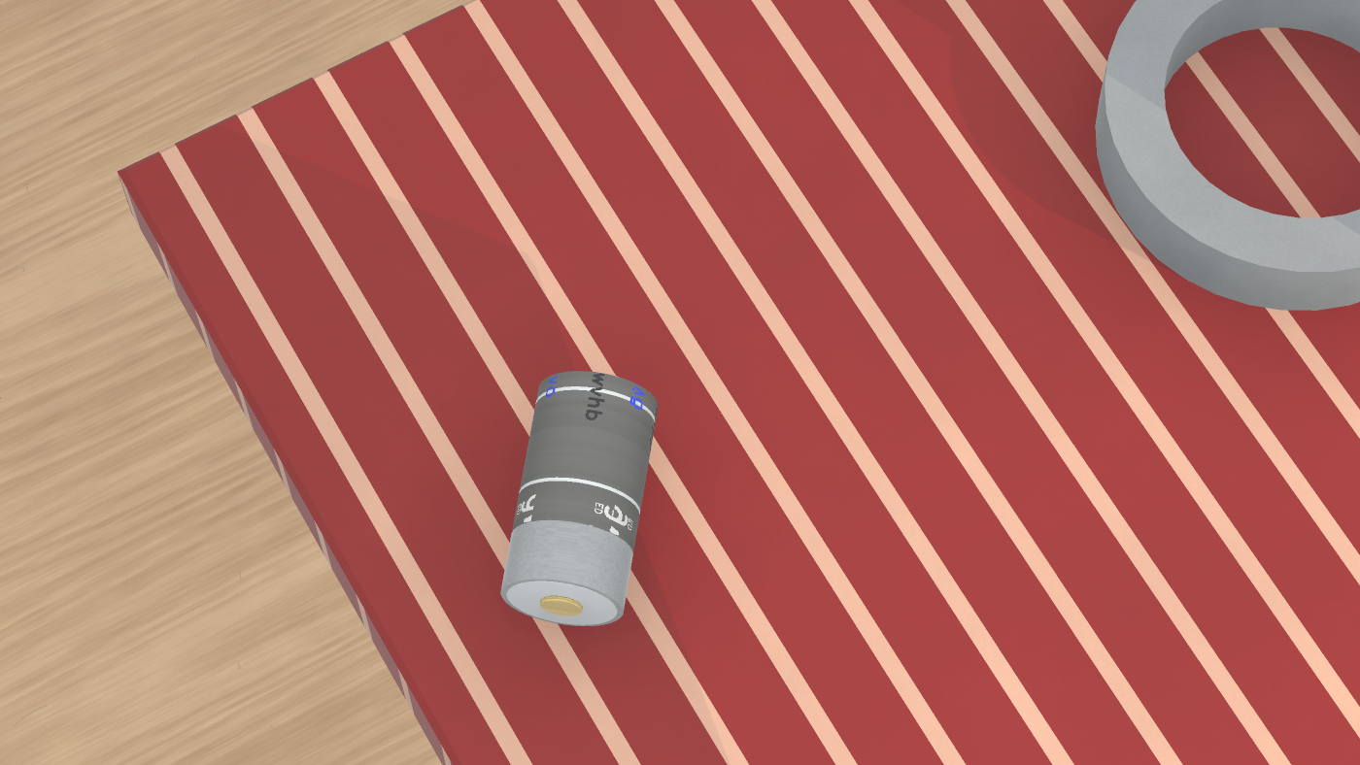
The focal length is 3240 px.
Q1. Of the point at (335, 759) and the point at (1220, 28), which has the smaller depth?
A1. The point at (1220, 28).

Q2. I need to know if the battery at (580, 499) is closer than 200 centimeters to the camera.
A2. Yes.

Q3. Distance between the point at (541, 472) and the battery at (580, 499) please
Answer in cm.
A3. 1.4 centimeters.

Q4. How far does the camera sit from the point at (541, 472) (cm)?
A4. 86.1 centimeters.

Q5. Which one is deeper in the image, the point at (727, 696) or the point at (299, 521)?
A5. The point at (299, 521).

